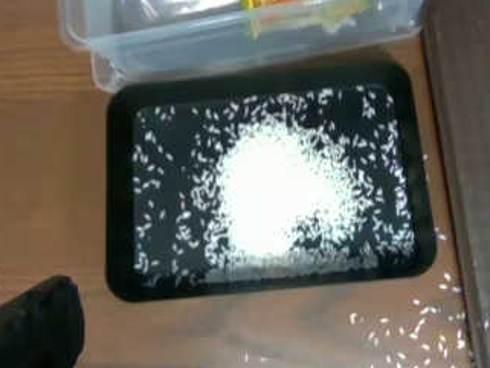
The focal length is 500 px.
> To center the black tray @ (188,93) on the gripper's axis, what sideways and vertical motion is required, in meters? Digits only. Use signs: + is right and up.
[-0.094, -0.105]
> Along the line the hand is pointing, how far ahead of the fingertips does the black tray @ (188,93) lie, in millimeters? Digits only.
355
